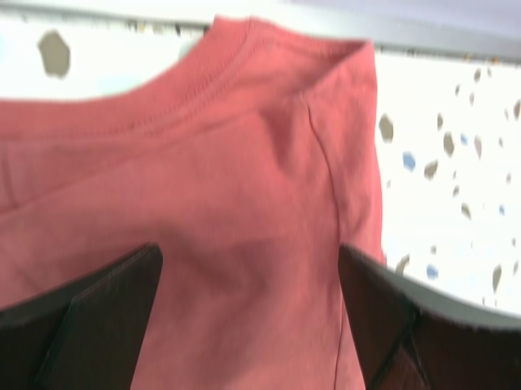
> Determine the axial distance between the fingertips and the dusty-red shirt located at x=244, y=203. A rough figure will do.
0.03 meters in the pointing direction.
